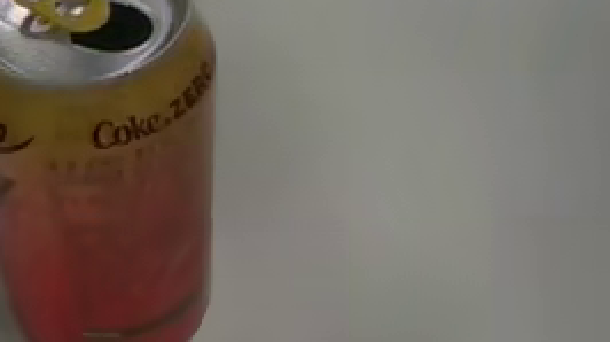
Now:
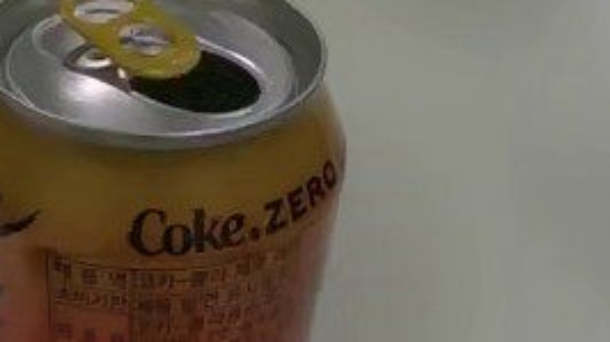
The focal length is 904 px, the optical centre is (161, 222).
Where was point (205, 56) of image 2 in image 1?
[112, 6]
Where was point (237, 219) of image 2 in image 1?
[155, 116]
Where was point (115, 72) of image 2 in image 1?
[57, 32]
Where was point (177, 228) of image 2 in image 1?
[121, 128]
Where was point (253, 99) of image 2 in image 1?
[149, 33]
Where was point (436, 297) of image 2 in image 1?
[307, 110]
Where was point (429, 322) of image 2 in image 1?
[304, 131]
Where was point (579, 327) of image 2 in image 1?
[414, 113]
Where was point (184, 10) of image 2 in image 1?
out of view
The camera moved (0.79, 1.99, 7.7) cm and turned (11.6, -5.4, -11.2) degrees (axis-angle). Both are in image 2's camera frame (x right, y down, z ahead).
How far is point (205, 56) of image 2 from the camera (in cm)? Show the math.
Same point in image 1: (112, 6)
Lens distortion: small
With the camera's turn undone = (112, 6) rotated by (-11.6, 5.4, 11.2) degrees = (221, 195)
Shift in y = 195 - 56 = 139 px
Pixels from centre = 195 - 222 = -27 px
Depth = (focal length * move down - pixels from centre * move ahead) / shift = (904 * 1.99 - (-27) * 7.7) / 139 = (1798.96 - (-207.9)) / 139 = 2006.86 / 139 = 14.4 cm
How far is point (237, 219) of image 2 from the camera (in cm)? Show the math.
Same point in image 1: (155, 116)
Lens distortion: small
With the camera's turn undone = (155, 116) rotated by (-11.6, 5.4, 11.2) degrees = (243, 308)
Shift in y = 308 - 219 = 89 px
Pixels from centre = 308 - 222 = 86 px
Depth = (focal length * move down - pixels from centre * move ahead) / shift = (904 * 1.99 - 86 * 7.7) / 89 = (1798.96 - 662.2) / 89 = 1136.76 / 89 = 12.8 cm
